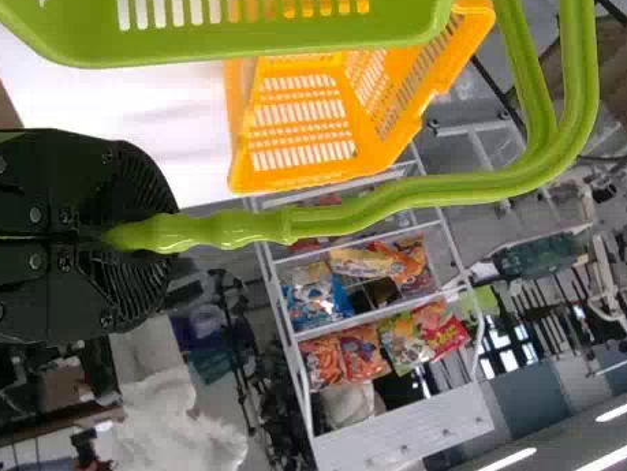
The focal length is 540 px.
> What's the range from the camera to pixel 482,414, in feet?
6.8 ft
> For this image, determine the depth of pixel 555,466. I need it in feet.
21.7 ft
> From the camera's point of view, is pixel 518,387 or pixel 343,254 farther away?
Pixel 518,387
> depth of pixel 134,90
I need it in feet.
2.7 ft
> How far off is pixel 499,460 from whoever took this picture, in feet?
26.4 ft
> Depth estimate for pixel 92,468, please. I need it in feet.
5.0 ft
